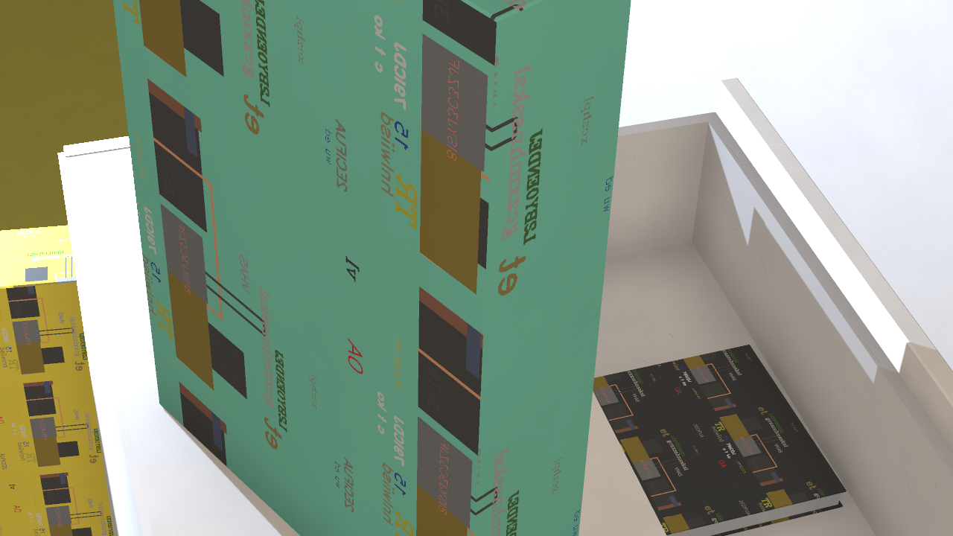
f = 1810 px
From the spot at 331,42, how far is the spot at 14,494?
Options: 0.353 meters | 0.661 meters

0.661 meters

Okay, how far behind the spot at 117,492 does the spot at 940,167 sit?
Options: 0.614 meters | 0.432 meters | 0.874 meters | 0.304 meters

0.304 meters

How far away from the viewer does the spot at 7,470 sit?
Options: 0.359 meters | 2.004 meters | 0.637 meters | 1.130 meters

1.130 meters

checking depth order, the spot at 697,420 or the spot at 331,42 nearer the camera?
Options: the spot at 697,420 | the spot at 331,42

the spot at 331,42

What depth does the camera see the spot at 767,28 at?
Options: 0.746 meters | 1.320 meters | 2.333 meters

1.320 meters

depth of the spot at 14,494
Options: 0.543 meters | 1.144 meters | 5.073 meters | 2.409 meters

1.144 meters

